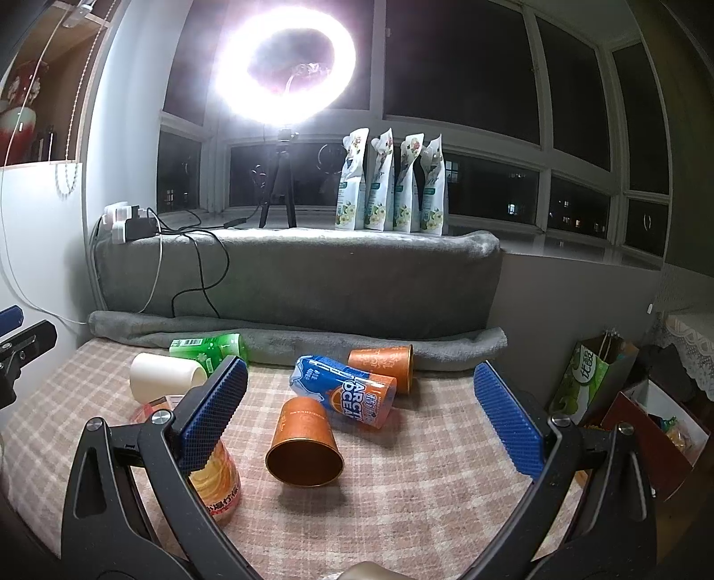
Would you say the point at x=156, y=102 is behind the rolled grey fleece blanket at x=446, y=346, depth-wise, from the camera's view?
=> Yep.
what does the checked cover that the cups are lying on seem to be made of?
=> it looks like it's made of woven fabric.
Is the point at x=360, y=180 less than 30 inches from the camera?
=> Yep.
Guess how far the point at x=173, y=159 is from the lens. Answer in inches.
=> ~31.2 inches.
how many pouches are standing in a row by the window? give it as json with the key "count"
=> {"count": 4}
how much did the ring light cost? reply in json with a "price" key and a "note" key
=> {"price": null, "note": "can't tell the price from a photo"}
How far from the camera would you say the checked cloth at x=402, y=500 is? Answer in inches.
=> ~7.7 inches.
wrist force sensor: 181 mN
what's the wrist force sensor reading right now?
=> 181 mN
